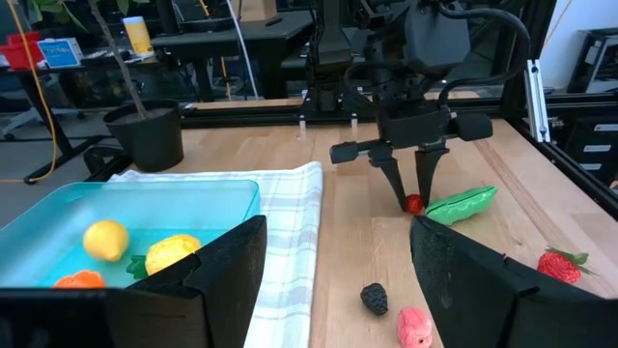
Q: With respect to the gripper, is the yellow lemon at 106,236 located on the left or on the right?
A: left
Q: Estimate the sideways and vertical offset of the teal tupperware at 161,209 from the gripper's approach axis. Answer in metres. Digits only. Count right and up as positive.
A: -0.198, -0.114
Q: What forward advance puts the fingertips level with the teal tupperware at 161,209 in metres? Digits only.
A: 0.254
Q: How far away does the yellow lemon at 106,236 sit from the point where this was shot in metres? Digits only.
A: 0.338
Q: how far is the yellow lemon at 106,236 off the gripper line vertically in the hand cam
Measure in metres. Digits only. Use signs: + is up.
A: -0.120
